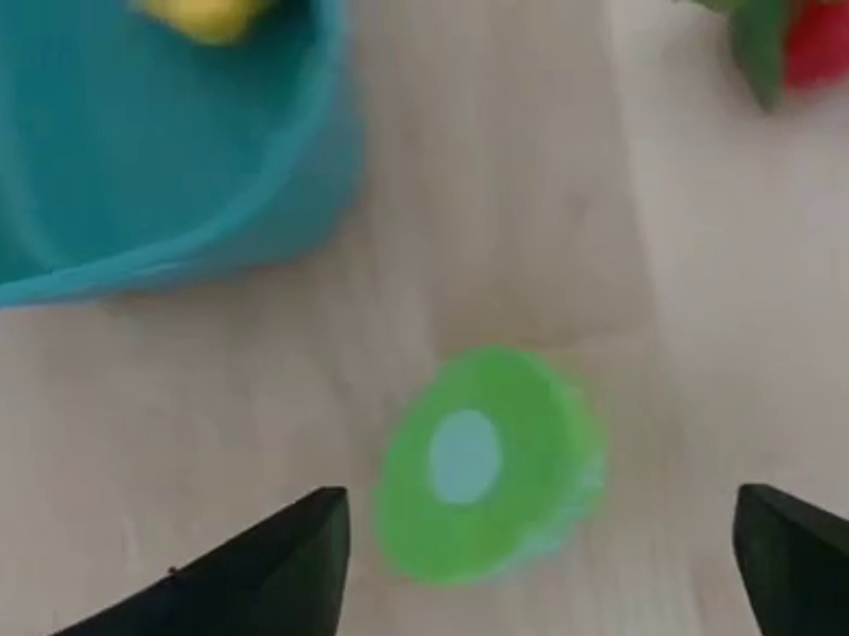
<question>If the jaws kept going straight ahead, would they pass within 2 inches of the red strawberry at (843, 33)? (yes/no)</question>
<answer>no</answer>
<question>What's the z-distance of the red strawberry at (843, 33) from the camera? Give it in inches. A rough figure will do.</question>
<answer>5 inches</answer>
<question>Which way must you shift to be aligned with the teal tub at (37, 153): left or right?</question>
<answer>left</answer>
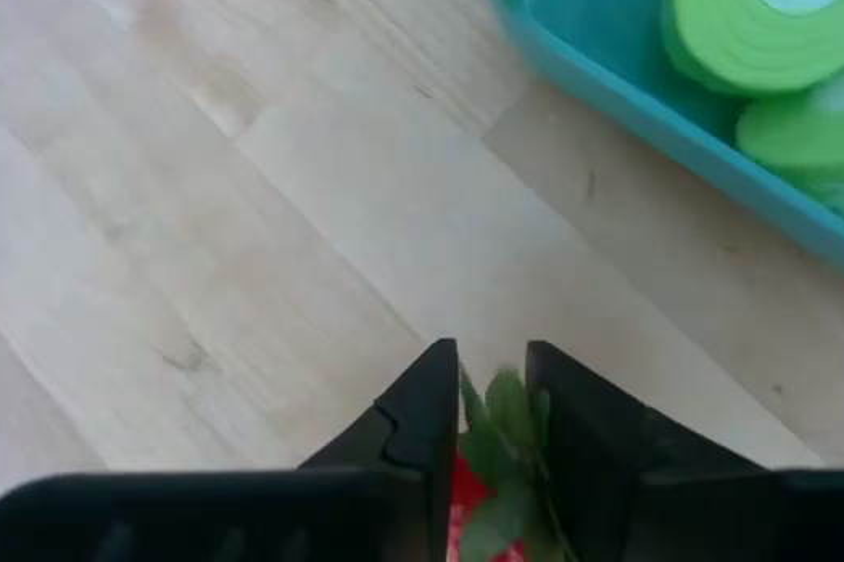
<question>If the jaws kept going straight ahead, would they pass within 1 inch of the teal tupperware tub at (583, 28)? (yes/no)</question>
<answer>no</answer>
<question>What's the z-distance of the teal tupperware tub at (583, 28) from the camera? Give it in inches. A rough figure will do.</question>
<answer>5 inches</answer>
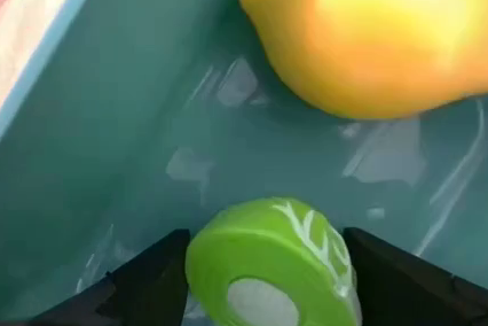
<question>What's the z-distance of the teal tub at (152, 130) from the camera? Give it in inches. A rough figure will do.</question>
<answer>4 inches</answer>
